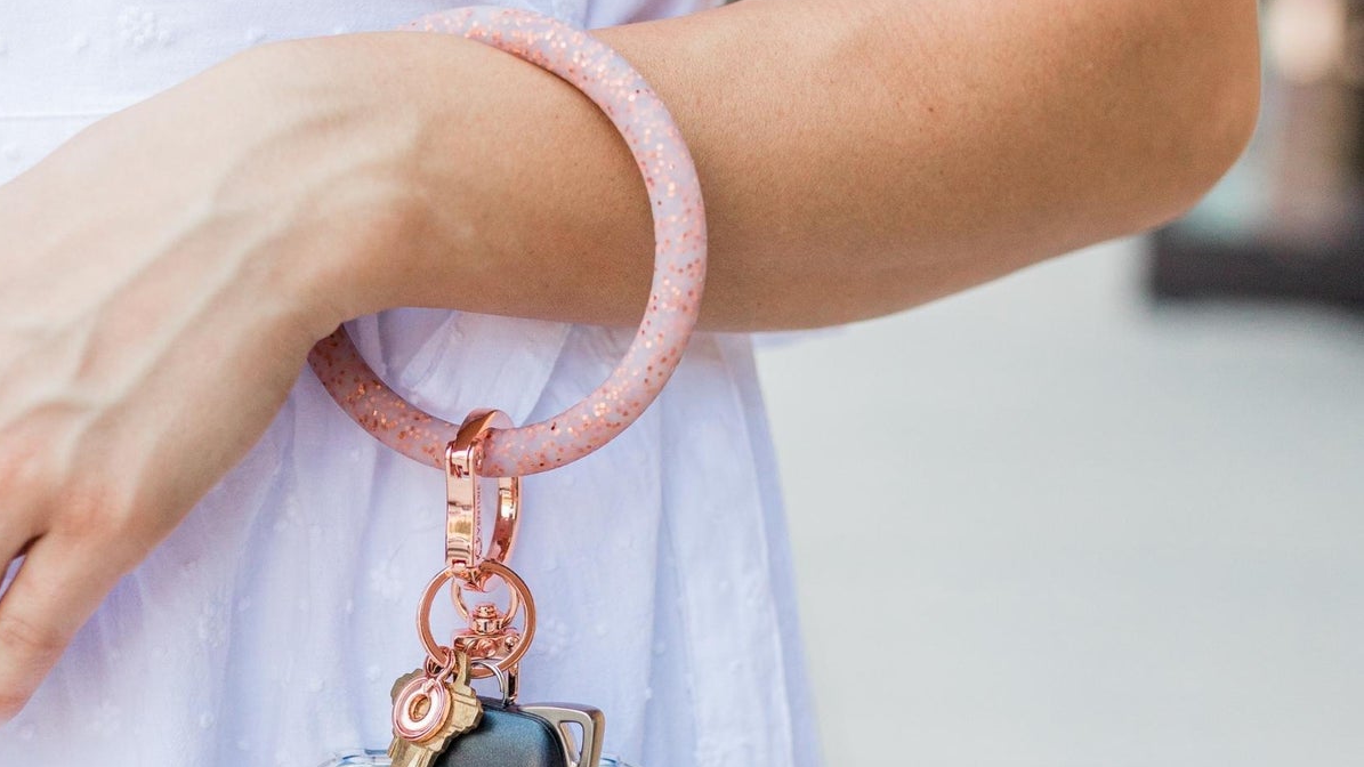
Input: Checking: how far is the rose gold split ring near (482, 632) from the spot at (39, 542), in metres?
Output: Around 0.095 metres.
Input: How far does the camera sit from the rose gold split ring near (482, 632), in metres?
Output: Around 0.615 metres.
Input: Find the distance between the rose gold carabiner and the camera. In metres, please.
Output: Around 0.601 metres.
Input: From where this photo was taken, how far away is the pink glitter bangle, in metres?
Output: Around 0.590 metres.
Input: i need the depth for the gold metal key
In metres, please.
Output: Around 0.599 metres.
